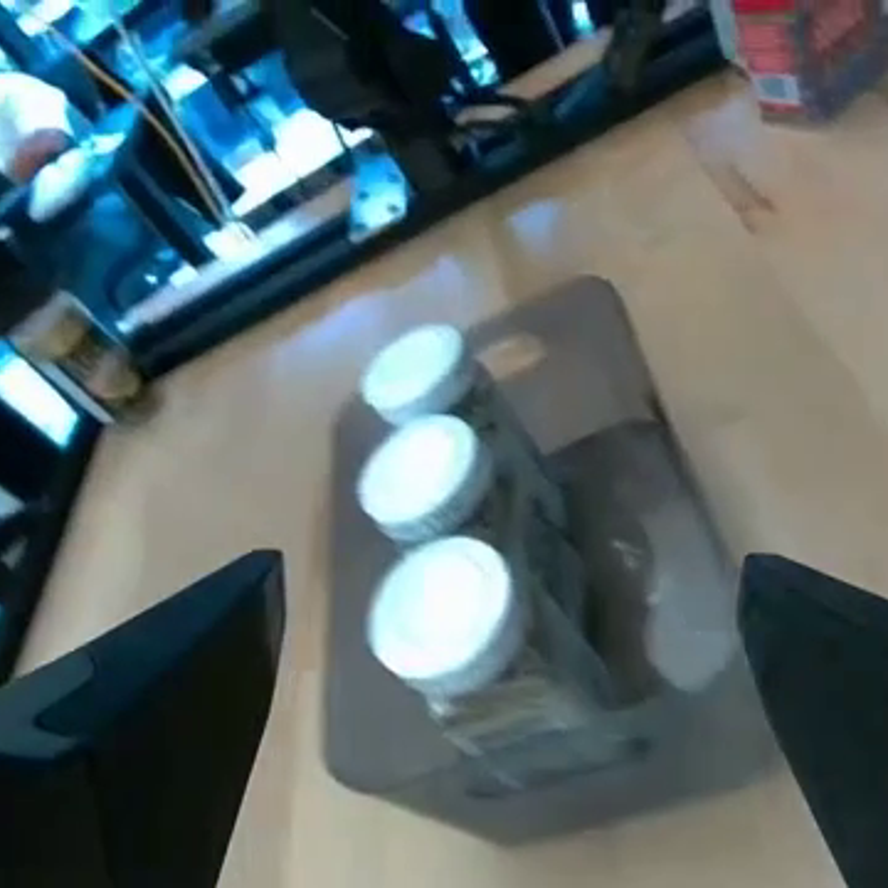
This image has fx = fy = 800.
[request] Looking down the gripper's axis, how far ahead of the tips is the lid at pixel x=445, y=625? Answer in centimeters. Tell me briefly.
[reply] Close to 9.4 cm.
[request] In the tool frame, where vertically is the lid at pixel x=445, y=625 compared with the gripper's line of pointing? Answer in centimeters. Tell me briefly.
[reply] Estimate: 6.4 cm down.
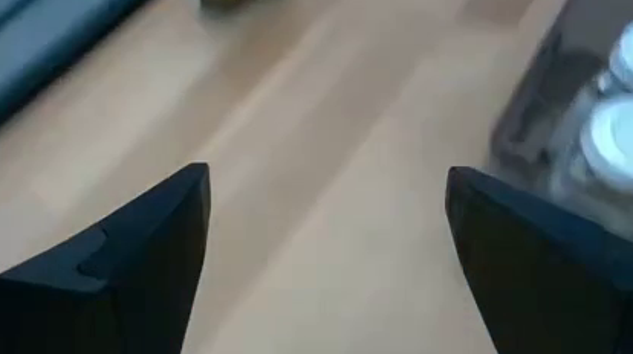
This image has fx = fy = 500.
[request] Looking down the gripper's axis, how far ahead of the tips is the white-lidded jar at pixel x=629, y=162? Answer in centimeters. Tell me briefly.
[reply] Close to 10.1 cm.
